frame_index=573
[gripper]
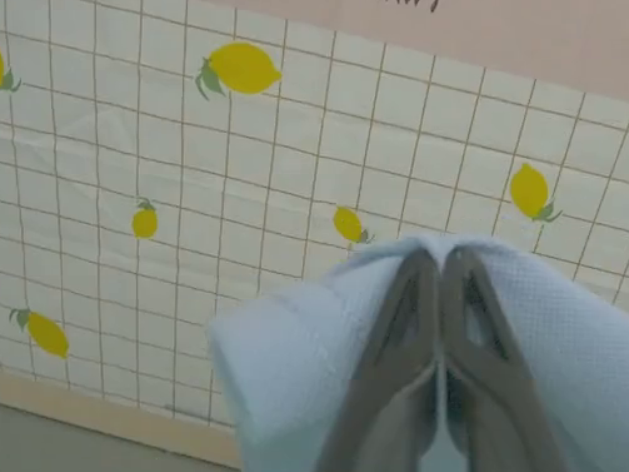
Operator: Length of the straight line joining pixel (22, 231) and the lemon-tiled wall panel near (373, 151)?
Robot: 44.9 cm
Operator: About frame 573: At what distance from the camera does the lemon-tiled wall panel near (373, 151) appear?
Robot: 62.9 cm
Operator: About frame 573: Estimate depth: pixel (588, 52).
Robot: 53.1 cm
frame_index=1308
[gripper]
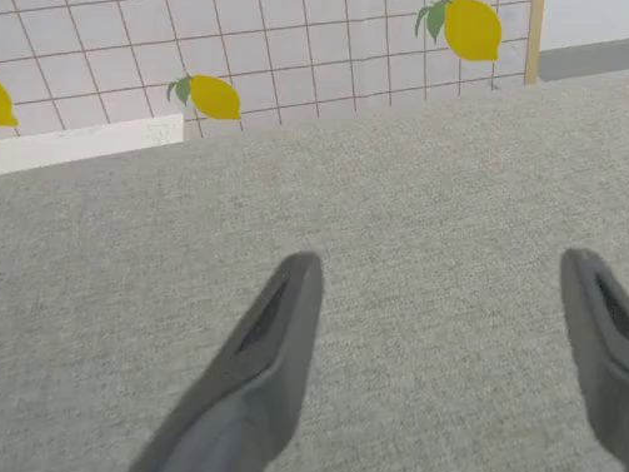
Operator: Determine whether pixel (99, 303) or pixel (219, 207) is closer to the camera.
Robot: pixel (99, 303)
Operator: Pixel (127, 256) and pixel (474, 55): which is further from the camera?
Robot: pixel (474, 55)
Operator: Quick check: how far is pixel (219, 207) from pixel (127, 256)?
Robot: 3.6 cm
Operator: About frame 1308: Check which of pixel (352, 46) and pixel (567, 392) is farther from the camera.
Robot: pixel (352, 46)
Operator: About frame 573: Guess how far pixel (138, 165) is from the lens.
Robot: 71.3 cm
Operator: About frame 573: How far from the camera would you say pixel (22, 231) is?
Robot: 79.9 cm
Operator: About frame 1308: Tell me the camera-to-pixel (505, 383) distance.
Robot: 14.4 cm
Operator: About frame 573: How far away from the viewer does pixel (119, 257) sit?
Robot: 77.6 cm
